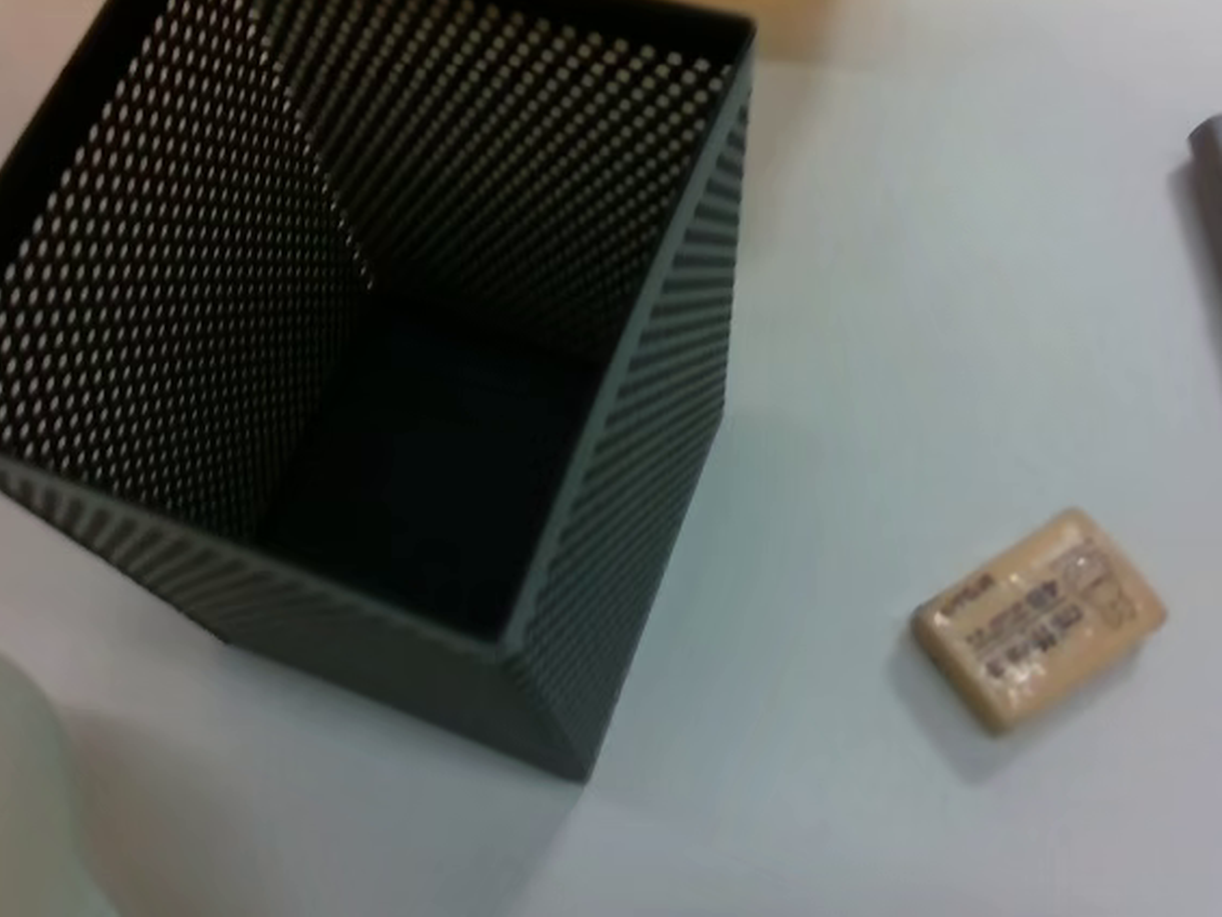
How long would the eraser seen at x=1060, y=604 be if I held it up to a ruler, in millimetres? about 34 mm
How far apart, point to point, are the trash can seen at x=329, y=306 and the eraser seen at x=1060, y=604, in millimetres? about 130 mm
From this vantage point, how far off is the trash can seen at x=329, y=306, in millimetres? about 231 mm
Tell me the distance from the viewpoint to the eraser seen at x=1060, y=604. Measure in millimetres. about 210 mm
